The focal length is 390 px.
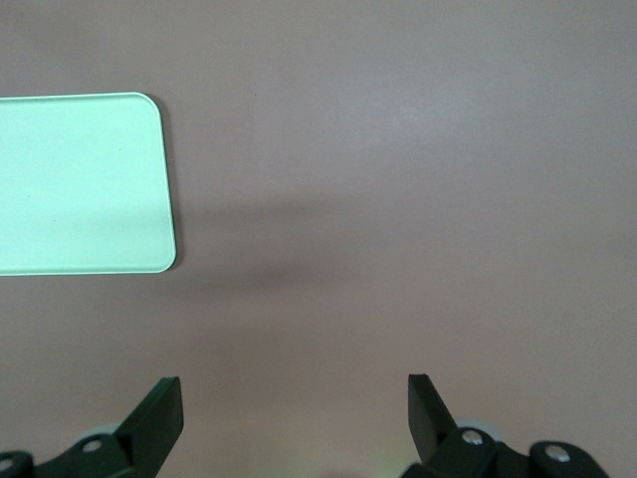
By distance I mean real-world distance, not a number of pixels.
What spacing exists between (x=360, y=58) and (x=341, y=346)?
1.401ft

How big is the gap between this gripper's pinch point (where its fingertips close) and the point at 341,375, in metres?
0.492

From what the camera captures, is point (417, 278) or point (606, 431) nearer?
point (417, 278)

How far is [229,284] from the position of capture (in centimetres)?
60.3

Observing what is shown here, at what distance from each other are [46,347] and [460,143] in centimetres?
73.9

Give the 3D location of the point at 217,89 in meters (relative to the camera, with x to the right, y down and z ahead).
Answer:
(-0.146, -0.213, 0.540)

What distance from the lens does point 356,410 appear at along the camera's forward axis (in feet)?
2.098

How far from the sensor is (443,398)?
627mm

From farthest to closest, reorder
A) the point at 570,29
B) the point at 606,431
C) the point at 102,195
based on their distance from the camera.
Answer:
1. the point at 606,431
2. the point at 102,195
3. the point at 570,29

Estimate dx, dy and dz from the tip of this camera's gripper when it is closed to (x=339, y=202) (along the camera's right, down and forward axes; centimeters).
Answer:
(3.8, -11.5, 40.2)

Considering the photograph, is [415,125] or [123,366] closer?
[415,125]

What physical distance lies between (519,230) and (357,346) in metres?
0.299

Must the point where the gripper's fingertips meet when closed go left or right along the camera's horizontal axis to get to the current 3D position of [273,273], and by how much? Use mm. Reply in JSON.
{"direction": "left", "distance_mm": 63}

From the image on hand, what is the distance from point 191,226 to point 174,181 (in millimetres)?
71

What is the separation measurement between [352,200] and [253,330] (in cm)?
26.0

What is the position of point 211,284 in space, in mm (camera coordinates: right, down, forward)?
(-172, 69, 604)

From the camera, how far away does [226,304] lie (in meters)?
0.610

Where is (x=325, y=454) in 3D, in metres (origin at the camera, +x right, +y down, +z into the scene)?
(0.009, 0.370, 0.662)

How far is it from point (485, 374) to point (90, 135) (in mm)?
708

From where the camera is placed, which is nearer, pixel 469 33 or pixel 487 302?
pixel 469 33

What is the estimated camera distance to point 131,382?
0.651 meters

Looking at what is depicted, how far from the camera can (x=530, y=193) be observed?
1.797 feet

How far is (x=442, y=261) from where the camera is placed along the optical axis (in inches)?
22.70

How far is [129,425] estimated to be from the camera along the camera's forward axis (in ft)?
0.376

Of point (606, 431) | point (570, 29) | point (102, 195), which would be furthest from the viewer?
point (606, 431)

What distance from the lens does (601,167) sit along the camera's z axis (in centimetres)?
53.4

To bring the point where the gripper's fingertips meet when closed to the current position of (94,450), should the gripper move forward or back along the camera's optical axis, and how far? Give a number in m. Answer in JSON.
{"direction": "back", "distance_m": 0.063}
